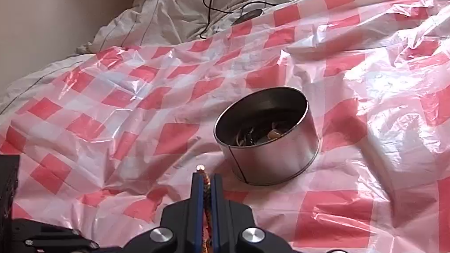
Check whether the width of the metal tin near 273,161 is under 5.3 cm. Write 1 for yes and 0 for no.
0
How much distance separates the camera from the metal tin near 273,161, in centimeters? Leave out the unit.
23.6
